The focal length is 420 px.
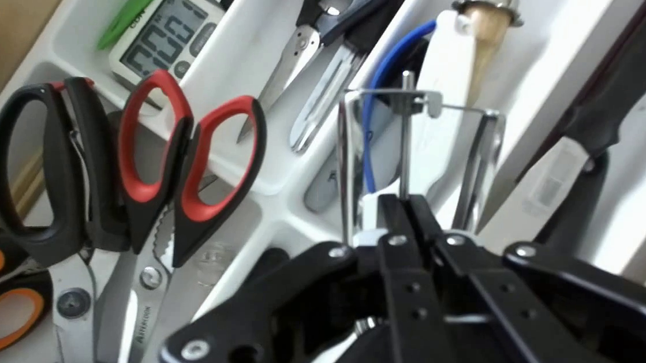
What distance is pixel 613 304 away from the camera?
0.10 m

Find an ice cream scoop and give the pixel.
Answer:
[405, 143]

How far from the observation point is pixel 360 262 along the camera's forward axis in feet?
0.41

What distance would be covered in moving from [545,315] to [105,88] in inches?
11.04

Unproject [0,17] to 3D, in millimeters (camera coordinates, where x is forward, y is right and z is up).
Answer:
(247, -189, 96)

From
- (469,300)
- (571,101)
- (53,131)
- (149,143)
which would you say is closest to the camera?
(469,300)

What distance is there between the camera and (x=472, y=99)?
0.884 feet

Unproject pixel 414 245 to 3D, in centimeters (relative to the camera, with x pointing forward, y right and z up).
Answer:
(12.6, 2.7, -1.9)

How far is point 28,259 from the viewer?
0.28 meters

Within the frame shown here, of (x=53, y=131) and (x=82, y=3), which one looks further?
(x=82, y=3)

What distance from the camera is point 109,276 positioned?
273 millimetres

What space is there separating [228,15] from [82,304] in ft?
0.67

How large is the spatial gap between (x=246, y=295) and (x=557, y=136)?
0.24m

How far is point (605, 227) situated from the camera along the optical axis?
0.879 feet

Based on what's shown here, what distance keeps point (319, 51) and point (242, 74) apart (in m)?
0.06

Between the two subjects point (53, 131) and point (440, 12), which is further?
point (440, 12)

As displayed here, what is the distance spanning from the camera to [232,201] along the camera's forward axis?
254mm

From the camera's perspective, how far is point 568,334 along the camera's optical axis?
0.266 feet
